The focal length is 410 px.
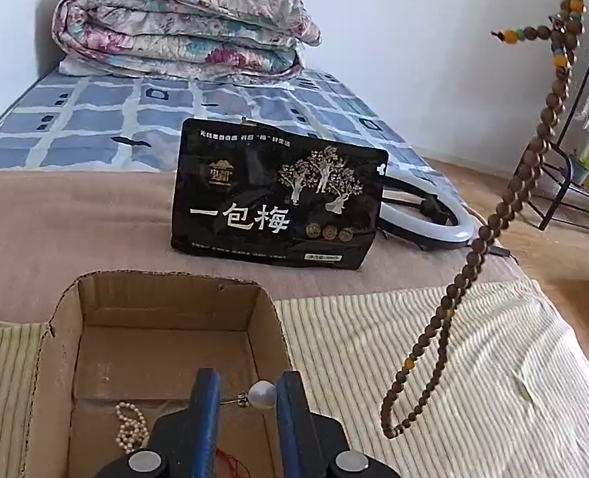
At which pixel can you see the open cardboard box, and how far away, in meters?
(170, 311), 0.344 meters

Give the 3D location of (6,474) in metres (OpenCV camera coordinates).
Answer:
(-0.197, 0.162, 0.199)

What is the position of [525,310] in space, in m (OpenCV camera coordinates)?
(0.349, 0.096, 0.541)

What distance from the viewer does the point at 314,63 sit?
63.95 inches

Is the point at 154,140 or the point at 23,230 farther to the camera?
the point at 154,140

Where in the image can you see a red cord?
(233, 468)

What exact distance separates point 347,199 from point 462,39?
5.517 ft

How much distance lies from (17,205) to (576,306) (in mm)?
1687

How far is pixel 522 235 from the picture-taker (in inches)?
64.04

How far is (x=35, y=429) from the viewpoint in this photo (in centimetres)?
19.2

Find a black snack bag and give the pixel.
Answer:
(276, 197)

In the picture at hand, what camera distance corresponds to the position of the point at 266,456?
0.279m

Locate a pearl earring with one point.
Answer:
(262,394)

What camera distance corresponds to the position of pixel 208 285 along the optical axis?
34.0cm

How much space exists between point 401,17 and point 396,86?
32.9 cm

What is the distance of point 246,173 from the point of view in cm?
43.7

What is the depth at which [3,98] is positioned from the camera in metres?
0.699

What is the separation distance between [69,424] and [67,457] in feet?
0.088

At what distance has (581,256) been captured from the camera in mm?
1690

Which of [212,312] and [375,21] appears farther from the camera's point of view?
[375,21]

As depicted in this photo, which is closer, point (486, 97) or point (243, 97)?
point (243, 97)

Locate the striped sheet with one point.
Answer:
(477, 391)
